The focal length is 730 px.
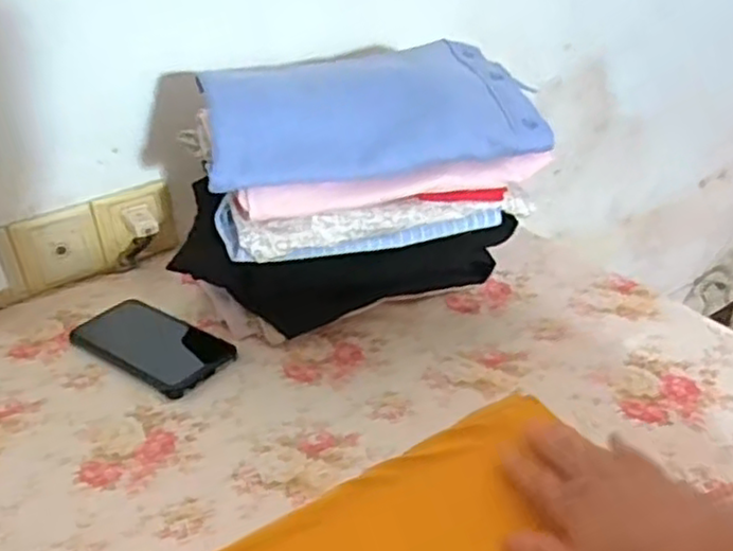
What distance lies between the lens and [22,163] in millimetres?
768

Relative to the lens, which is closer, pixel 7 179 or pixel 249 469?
pixel 249 469

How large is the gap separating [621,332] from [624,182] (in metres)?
0.86

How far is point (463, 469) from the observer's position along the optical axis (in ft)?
1.71

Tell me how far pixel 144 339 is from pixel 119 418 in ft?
0.43

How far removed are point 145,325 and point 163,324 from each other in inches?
0.70

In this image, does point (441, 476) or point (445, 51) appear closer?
point (441, 476)

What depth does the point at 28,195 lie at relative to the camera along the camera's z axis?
777mm

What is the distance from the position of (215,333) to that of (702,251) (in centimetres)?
149.3

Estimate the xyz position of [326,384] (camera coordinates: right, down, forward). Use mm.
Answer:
(-35, 95, 641)

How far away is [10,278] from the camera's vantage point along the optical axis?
2.576ft

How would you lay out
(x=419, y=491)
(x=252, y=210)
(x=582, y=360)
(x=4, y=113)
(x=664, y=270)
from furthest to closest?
(x=664, y=270) → (x=4, y=113) → (x=582, y=360) → (x=252, y=210) → (x=419, y=491)

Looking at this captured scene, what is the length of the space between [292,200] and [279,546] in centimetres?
27.2

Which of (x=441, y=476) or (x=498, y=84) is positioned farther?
(x=498, y=84)

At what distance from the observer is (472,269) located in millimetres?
719

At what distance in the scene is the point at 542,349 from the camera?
2.224ft

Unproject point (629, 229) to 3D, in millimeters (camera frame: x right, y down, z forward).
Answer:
(572, -100, 1595)

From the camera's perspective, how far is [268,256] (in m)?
0.60

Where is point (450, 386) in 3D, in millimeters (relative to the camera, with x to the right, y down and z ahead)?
(73, 95, 632)

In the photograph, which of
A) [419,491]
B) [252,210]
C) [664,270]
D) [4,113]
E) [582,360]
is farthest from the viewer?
[664,270]

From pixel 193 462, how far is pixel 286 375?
4.67 inches

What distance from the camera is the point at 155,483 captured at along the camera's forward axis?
1.810ft

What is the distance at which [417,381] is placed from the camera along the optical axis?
25.20 inches
